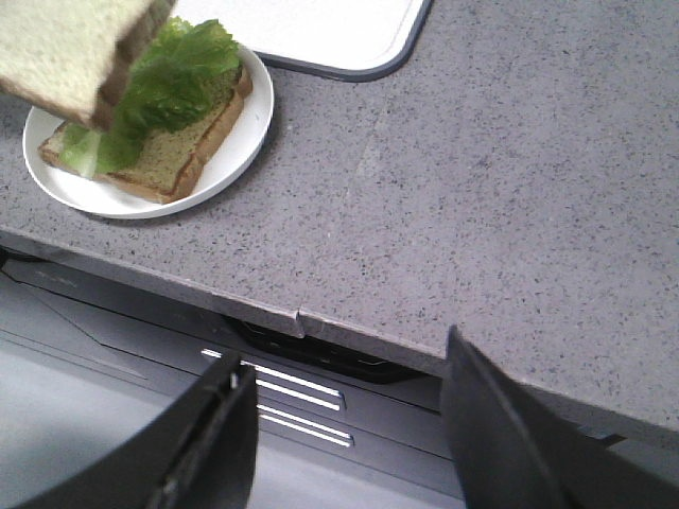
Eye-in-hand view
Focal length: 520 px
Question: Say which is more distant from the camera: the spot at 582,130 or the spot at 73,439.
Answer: The more distant is the spot at 73,439.

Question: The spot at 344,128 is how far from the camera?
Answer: It's roughly 0.392 m from the lens.

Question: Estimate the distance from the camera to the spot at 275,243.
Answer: Approximately 0.344 m.

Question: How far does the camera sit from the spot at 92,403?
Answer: That's 1.169 m.

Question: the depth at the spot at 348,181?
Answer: It's about 0.366 m away.

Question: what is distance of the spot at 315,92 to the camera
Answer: Approximately 0.413 m.

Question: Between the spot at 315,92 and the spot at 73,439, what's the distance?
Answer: About 1.052 m apart.

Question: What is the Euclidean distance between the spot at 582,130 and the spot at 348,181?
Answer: Looks like 0.172 m.

